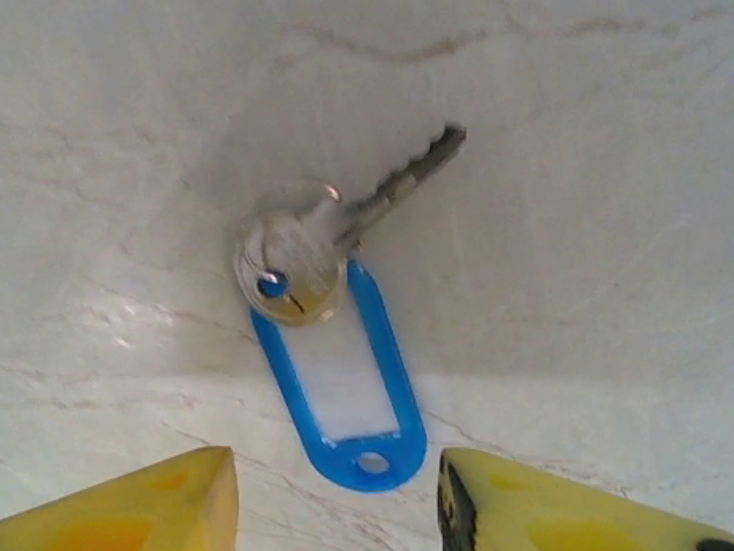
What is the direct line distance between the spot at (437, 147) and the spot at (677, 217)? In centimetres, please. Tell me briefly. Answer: roughly 4.1cm
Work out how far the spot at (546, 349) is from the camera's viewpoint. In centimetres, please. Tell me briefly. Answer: Close to 11.2cm.
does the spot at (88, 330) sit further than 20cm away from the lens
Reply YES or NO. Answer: NO
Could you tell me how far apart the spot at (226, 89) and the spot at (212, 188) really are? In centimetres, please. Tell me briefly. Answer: It's about 1.6cm.
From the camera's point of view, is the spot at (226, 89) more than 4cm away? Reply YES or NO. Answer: YES
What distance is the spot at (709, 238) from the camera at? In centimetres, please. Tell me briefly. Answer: I'd say 10.5cm.
